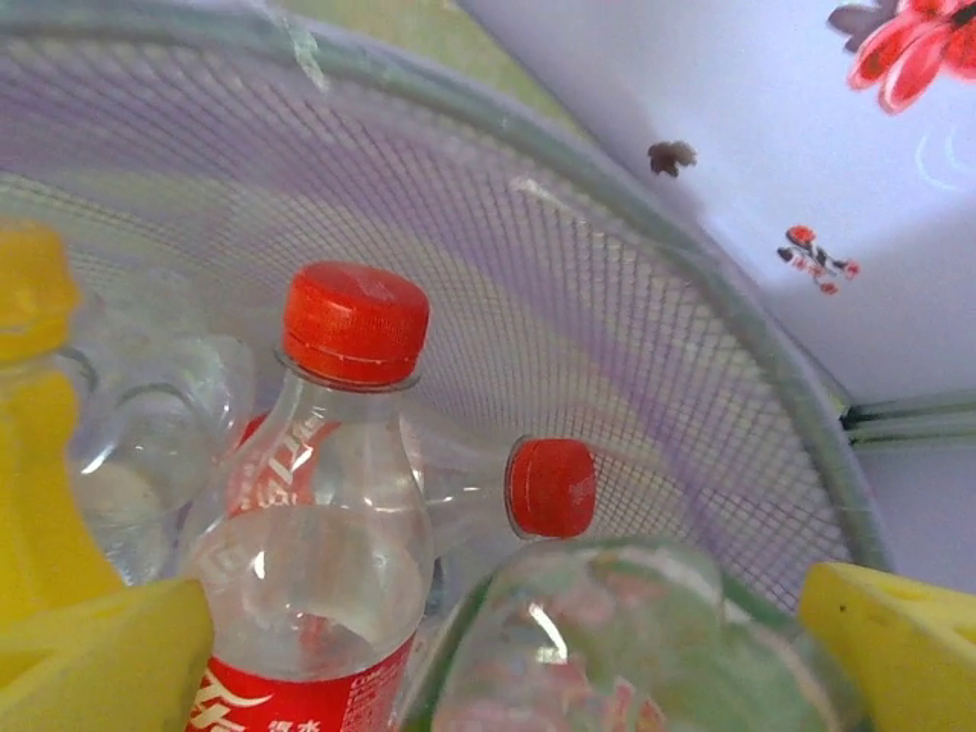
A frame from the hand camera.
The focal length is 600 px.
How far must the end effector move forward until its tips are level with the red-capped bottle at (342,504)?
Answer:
approximately 1.7 in
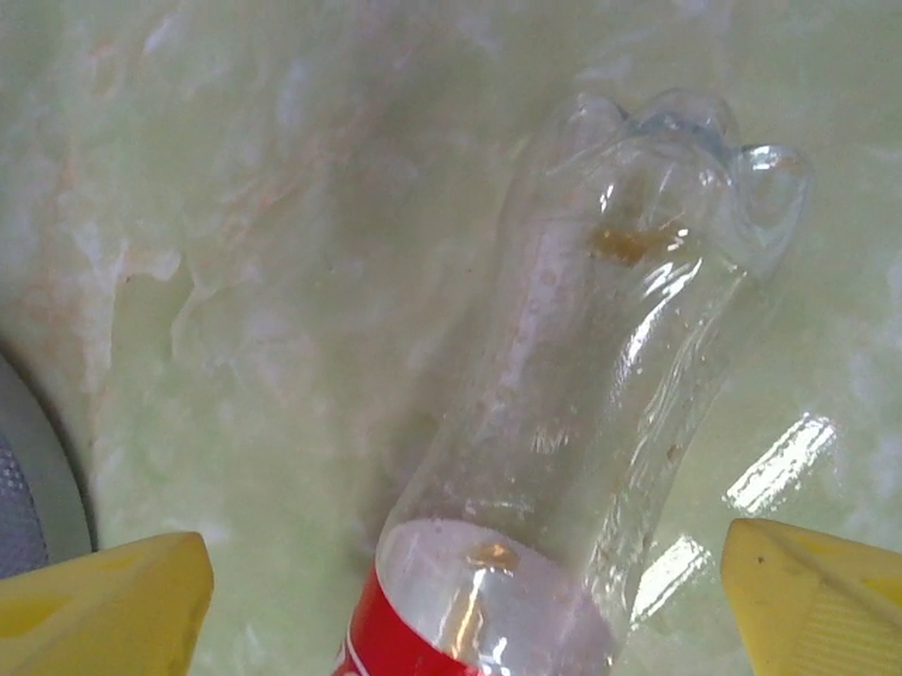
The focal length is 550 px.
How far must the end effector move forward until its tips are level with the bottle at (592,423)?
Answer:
approximately 2.5 in
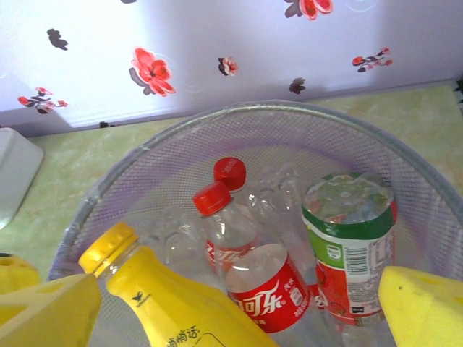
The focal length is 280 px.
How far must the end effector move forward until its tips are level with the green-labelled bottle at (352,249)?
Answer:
approximately 2.9 in
